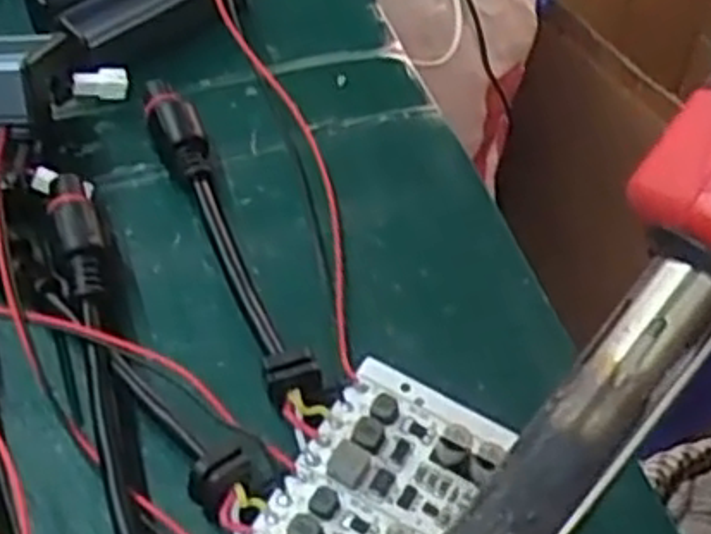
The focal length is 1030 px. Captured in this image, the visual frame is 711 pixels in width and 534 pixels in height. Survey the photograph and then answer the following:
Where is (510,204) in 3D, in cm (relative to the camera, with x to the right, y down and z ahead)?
(15.5, -6.3, 103.3)

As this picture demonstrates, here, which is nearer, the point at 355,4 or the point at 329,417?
the point at 329,417

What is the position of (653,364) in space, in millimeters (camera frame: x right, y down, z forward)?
(45, 15, 157)

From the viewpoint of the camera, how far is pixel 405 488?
0.666 ft

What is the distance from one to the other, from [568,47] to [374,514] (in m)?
0.906

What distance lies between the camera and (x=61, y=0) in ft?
0.918

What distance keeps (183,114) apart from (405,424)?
93 millimetres

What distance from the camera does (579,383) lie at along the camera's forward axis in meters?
0.159

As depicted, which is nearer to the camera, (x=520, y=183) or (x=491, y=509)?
(x=491, y=509)

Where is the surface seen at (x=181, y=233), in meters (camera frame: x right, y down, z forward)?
(-0.041, -0.008, 0.243)

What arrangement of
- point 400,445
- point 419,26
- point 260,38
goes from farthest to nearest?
point 419,26 → point 260,38 → point 400,445

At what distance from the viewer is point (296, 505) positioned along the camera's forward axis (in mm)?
200

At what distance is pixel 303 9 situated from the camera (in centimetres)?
29.6

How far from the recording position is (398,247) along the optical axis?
9.64 inches

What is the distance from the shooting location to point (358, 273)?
240 mm

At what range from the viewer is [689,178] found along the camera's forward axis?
155mm

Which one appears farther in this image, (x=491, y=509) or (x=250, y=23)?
(x=250, y=23)

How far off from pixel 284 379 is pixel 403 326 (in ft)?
0.114

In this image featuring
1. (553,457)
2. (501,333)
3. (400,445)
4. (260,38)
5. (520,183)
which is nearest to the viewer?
(553,457)

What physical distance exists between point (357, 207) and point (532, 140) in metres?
0.816

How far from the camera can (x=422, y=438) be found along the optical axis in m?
0.210

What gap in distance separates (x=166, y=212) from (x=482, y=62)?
0.470m
